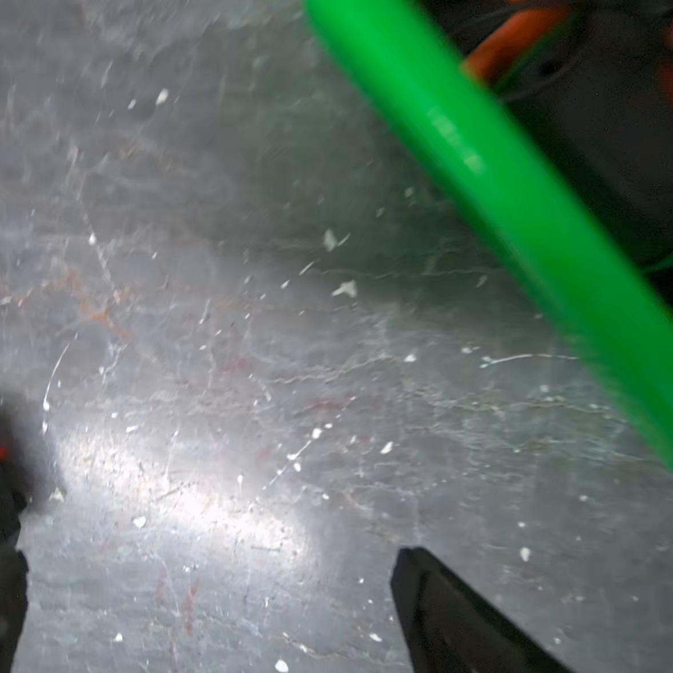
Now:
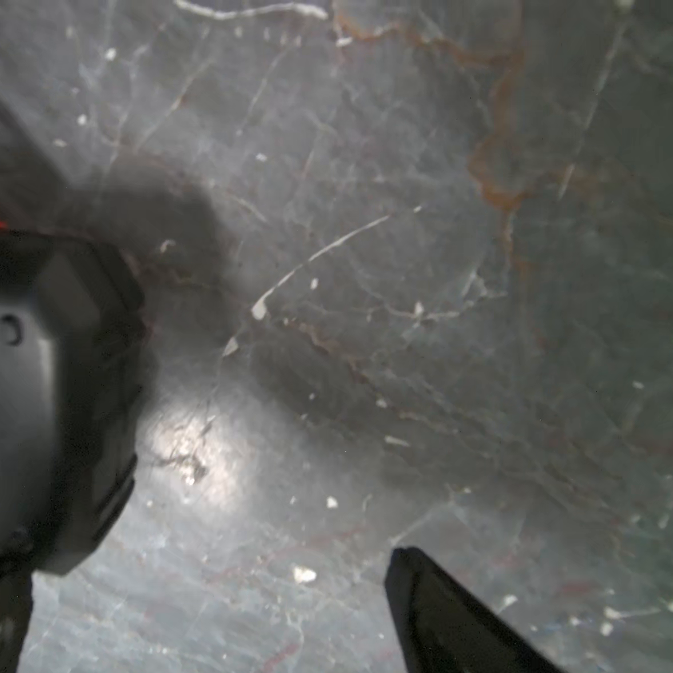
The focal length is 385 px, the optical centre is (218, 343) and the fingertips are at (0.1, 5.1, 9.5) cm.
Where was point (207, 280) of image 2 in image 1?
[22, 405]
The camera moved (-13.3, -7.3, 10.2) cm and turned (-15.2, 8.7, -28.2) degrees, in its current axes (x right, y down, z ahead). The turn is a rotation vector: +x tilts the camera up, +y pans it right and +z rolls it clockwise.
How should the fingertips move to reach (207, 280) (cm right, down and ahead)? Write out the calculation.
Match in image 1: (22, 405)
Lens distortion: small
With the camera's turn undone = (22, 405) rotated by (15.2, -8.7, 28.2) degrees = (-44, 179)
Disparity in x = -44 - 207 = -251 px
Pixels from centre = -44 - 218 = -262 px
Depth = (focal length × move right - pixels from centre × move ahead) / disparity = (385 × (-13.3) - (-262) × 10.2) / (-251) = (-5120.5 - (-2672.4)) / (-251) = -2448.1 / (-251) = 9.8 cm
Right of the camera = (x - centre x) × depth / focal length = (207 - 218) × 9.8 / 385 = -0.3 cm
Down from the camera = (y - centre y) × depth / focal length = (280 - 343) × 9.8 / 385 = -1.6 cm
Offset = (right, down, depth) - fingertips = (-0.3, -1.6, 9.8) - (0.1, 5.1, 9.5) = (-0.4, -6.7, 0.3) cm
Would closing now pinch that exact spot? no
